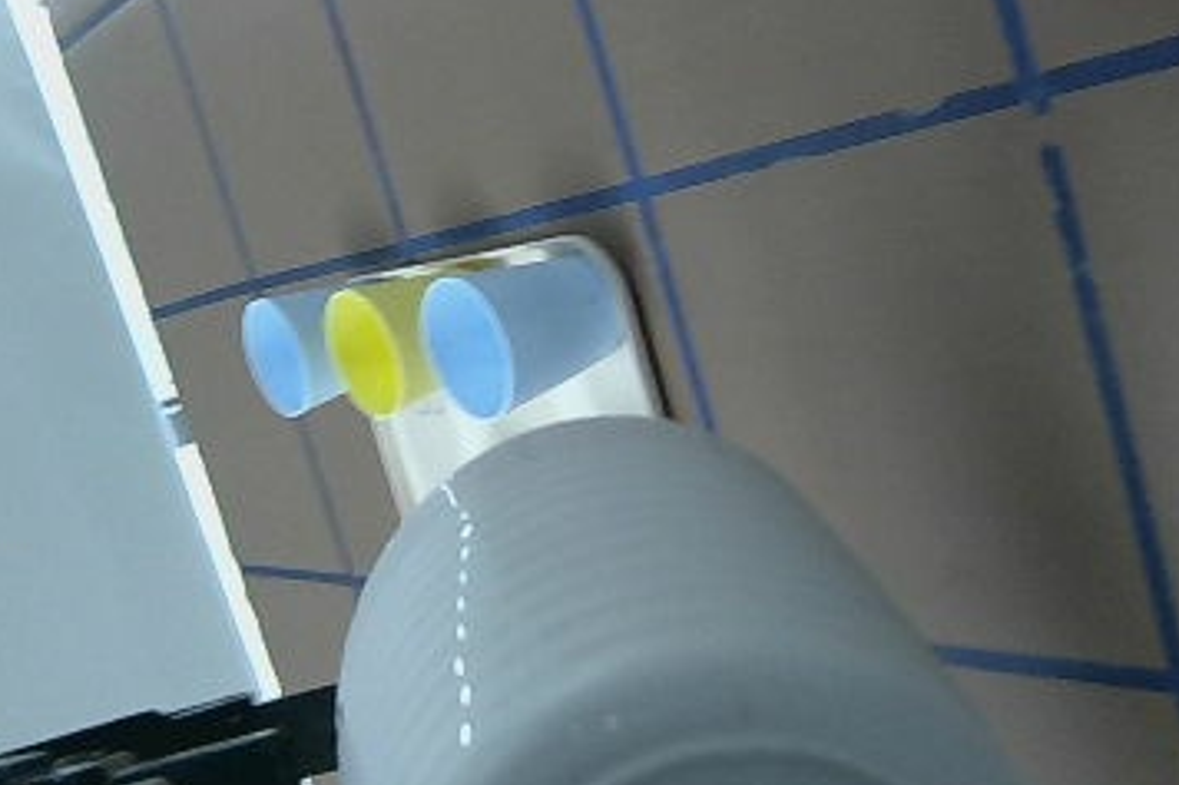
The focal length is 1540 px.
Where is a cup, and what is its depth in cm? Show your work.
Location: (514, 332)
Edges: (431, 360), (616, 298)
Size in the image = sqrt((616 - 431)^2 + (360 - 298)^2) = 195 px
Physical size: about 10.2 cm
Depth = focal length * physical size / size in the image = 1540 * 10.2 / 195 = 80.6 cm
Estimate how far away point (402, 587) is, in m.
0.165
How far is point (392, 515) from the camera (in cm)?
110.3
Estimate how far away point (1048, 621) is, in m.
0.645
